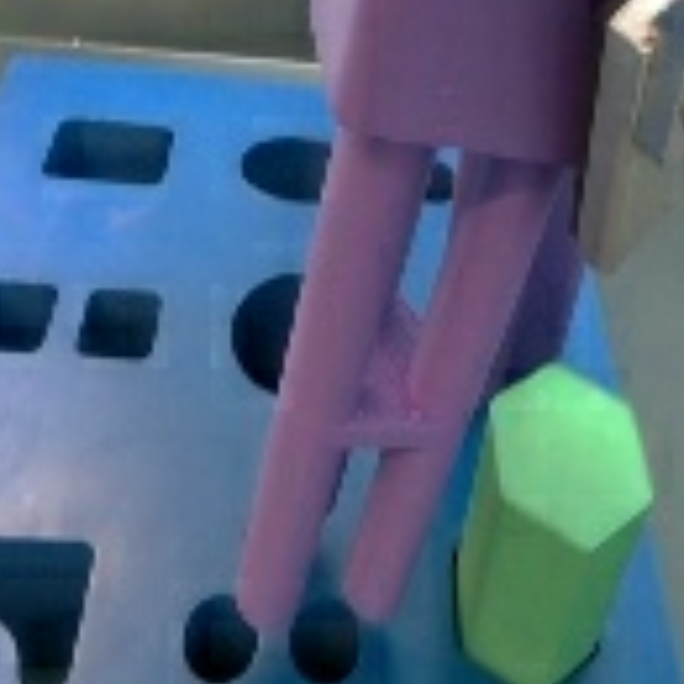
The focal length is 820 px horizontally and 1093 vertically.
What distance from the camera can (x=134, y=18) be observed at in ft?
1.439

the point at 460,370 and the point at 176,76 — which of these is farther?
the point at 176,76

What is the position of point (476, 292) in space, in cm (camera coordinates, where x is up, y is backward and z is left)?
(0.7, -15.8, -2.6)

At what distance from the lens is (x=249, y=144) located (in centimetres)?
32.6

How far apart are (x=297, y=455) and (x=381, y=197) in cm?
4.7

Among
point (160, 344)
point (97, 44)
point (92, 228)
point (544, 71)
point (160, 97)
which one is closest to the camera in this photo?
point (544, 71)

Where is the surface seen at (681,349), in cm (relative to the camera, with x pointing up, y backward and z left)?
(-0.3, -35.4, -15.2)

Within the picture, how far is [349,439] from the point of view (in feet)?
0.549

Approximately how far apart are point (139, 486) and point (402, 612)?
3.06 inches

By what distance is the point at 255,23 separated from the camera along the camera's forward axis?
1.447ft

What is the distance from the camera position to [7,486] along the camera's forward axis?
23.9cm

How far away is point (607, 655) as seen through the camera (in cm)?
22.1

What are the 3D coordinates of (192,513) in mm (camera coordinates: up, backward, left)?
(-35, -237, 40)

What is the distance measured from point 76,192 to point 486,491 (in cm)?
18.1

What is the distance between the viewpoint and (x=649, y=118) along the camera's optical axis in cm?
11.4

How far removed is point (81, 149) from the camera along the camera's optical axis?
1.099 ft

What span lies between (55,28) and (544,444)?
34.7 cm

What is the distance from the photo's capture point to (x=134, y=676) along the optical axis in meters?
0.212

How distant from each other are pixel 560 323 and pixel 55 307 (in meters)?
0.159

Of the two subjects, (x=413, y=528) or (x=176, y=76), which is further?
(x=176, y=76)

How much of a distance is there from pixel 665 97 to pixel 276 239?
0.652ft

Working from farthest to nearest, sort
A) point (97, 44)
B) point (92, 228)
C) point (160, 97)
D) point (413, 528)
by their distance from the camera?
1. point (97, 44)
2. point (160, 97)
3. point (92, 228)
4. point (413, 528)

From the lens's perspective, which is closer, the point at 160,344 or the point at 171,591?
the point at 171,591
